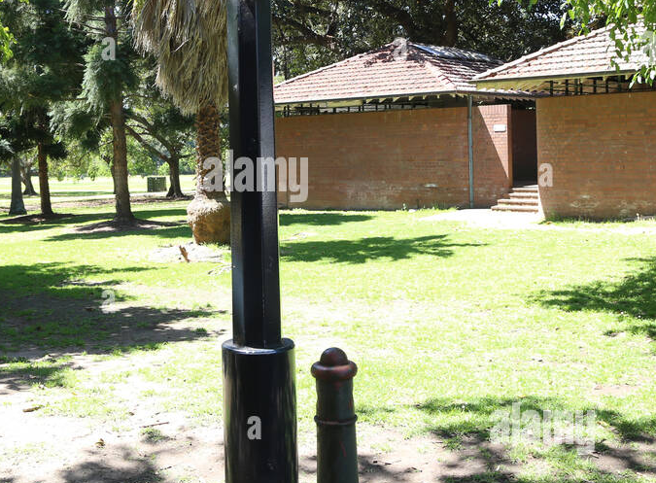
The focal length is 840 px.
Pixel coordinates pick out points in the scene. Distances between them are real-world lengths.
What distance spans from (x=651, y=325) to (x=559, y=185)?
1239 centimetres

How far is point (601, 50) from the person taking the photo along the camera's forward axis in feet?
65.0

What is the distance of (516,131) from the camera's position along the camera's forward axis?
999 inches

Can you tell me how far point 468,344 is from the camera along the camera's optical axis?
816 cm

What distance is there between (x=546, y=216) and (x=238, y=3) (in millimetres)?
18190

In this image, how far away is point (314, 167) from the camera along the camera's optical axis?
90.1ft

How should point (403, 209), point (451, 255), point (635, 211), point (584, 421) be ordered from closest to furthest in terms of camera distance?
1. point (584, 421)
2. point (451, 255)
3. point (635, 211)
4. point (403, 209)

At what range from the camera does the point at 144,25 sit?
53.4ft

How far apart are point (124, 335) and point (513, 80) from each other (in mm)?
13770

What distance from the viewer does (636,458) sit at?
5155 millimetres

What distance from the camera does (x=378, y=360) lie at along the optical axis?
760cm

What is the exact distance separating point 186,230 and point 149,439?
54.6 feet

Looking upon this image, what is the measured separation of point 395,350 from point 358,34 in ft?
92.7

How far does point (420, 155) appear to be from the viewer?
25422 mm

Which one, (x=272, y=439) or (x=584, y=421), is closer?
(x=272, y=439)

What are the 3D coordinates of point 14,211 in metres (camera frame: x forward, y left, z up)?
(33.54, 12.95, 1.24)

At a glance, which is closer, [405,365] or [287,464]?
[287,464]

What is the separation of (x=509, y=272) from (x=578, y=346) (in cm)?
471

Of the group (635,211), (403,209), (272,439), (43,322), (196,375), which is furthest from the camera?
(403,209)

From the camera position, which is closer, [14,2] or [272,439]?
[272,439]

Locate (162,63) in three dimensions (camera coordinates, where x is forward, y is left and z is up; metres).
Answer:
(16.32, 3.28, 3.53)

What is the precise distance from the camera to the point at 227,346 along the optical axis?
12.4 ft

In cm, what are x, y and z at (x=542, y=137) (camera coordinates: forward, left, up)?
(2104, -524, 257)
